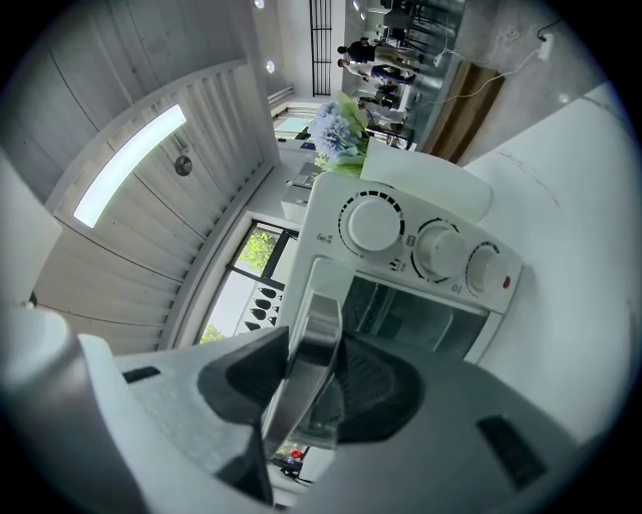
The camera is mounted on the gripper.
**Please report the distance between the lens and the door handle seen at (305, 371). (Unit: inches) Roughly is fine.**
Somewhere near 3 in.

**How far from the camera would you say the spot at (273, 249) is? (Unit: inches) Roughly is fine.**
The depth is 98 in.

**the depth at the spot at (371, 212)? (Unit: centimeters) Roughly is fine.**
Looks like 10 cm.

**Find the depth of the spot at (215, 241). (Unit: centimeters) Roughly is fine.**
Close to 207 cm.

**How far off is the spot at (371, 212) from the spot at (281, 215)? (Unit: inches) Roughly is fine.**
Best guess: 93 in.

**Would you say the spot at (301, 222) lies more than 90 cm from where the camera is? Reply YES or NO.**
YES

